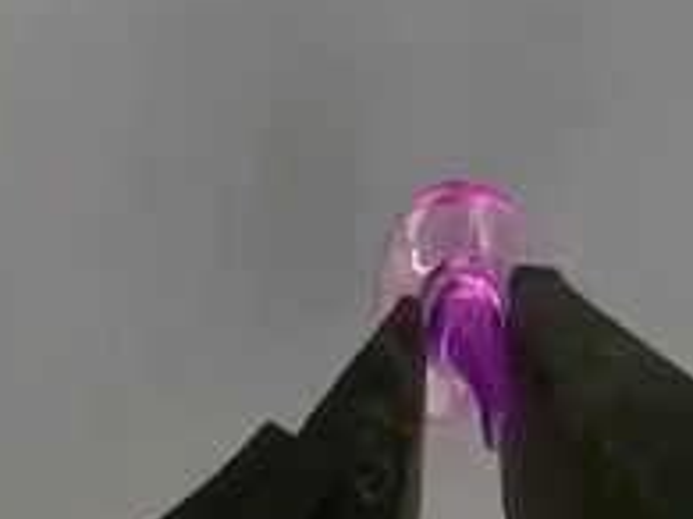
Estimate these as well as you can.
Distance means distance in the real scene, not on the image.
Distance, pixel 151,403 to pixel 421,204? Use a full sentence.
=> The direct distance between pixel 151,403 and pixel 421,204 works out to 37 mm.
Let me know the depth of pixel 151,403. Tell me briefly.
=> Measured from the camera, pixel 151,403 is 127 mm away.
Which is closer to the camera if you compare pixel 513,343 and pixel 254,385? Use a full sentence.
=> Checking pixel 513,343 against pixel 254,385, the one with less depth is pixel 513,343.
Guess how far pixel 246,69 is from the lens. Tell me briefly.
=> Along the camera's viewing axis, pixel 246,69 is 118 mm out.
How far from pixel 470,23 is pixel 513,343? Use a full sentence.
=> Taking depth into account, pixel 513,343 and pixel 470,23 are 43 mm apart.
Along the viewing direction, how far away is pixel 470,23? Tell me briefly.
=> From the lens, pixel 470,23 is about 120 mm away.
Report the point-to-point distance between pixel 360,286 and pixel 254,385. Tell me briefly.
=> Straight-line distance, pixel 360,286 to pixel 254,385: 16 mm.
